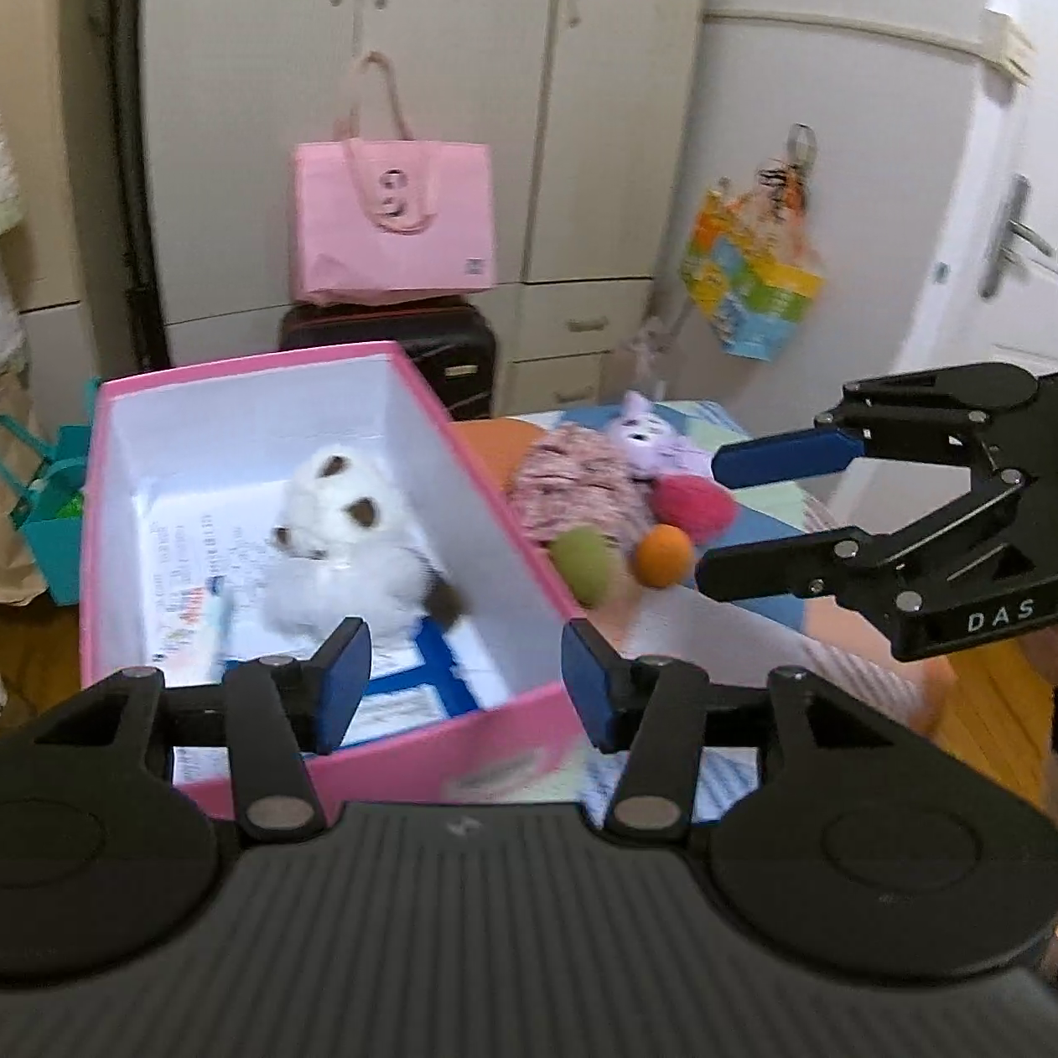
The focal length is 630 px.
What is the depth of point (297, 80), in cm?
82.7
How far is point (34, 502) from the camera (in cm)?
86.9
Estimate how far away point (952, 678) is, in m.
0.37
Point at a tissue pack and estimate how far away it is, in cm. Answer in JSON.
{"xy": [215, 630], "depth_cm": 33.0}
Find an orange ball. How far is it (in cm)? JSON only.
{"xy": [662, 555], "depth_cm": 41.2}
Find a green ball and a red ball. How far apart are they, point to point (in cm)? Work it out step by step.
Green ball: pixel (578, 563), depth ≈ 40.0 cm
Red ball: pixel (692, 504), depth ≈ 44.3 cm
Gap across the image ≈ 10.3 cm
Depth gap = 44.3 − 40.0 = 4.3 cm
Total distance = √(gap across the image² + depth gap²) = √(10.3² + 4.3²) = 11.2 cm
